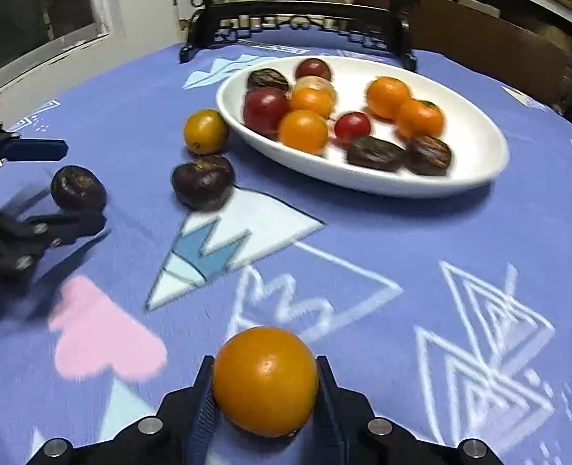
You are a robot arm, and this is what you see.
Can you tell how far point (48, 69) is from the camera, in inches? That's 36.2in.
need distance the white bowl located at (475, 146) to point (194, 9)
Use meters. They're about 1.531m apart.
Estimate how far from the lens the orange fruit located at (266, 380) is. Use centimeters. Around 9.4cm.
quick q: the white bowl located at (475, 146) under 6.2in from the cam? no
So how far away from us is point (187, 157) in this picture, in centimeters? That's 24.9cm.
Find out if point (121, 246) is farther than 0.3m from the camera no
